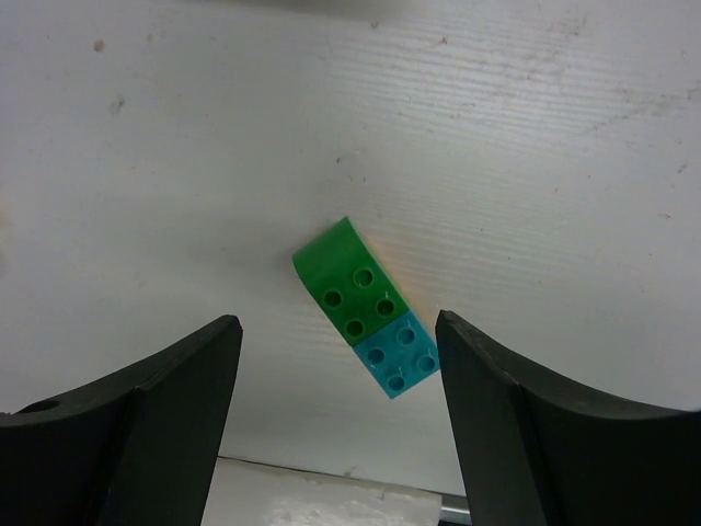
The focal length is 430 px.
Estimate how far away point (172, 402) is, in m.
0.095
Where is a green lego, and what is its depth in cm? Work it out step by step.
Pixel: (340, 271)
Opposite edges: (316, 238), (380, 328)
Size in the image = √((380 - 316)² + (328 - 238)²) = 110 px
True size ≈ 4.9 cm
Depth = focal length × true size / size in the image = 430 × 4.9 / 110 = 19.2 cm
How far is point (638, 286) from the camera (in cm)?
23.0
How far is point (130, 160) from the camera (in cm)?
21.4
